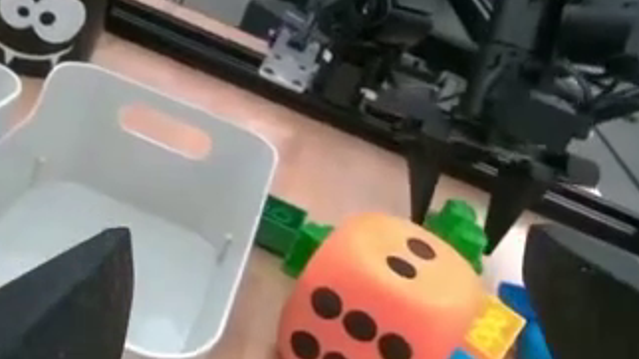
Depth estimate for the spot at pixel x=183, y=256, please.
Depth: 38.5 centimetres.
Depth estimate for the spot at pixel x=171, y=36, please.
Depth: 63.9 centimetres.
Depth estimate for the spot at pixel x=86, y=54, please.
Depth: 51.3 centimetres.
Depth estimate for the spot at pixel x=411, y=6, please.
Depth: 60.1 centimetres.
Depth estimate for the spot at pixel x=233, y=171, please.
Depth: 38.6 centimetres.
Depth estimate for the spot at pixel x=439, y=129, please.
Depth: 48.7 centimetres.
